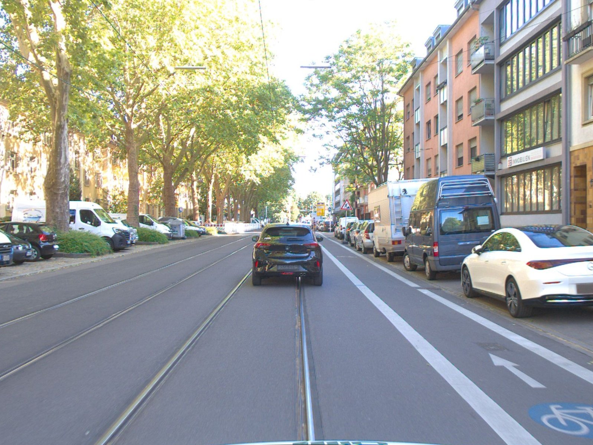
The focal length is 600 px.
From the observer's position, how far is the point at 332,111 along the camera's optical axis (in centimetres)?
5576

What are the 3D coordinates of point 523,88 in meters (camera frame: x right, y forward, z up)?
(10.74, 28.03, 6.04)

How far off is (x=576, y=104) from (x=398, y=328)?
18.1 meters

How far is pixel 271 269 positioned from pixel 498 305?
4.94 metres

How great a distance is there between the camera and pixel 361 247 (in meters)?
32.1

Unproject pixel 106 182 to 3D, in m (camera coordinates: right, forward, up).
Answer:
(-22.47, 71.16, 4.51)

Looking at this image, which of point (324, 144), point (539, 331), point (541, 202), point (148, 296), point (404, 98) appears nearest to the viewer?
point (539, 331)

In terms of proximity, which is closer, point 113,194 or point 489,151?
point 489,151

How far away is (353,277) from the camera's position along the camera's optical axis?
1662 centimetres

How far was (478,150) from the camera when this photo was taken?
35.0 metres

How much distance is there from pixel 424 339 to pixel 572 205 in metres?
18.1

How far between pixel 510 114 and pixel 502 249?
20.7 m

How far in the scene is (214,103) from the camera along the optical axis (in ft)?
147

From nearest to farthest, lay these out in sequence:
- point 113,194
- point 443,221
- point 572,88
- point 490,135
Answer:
point 443,221
point 572,88
point 490,135
point 113,194

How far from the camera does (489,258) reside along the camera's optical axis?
11456 millimetres

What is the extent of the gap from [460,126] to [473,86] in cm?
332

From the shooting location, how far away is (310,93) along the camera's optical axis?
55152 millimetres

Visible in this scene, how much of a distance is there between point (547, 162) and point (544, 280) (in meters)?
17.8

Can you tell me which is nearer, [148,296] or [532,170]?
[148,296]

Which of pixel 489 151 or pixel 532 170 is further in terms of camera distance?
pixel 489 151

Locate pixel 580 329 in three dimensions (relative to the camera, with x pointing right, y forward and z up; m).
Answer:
(4.11, 8.60, -1.48)

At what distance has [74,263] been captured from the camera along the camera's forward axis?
23.1 meters

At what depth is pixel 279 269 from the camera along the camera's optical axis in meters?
13.5
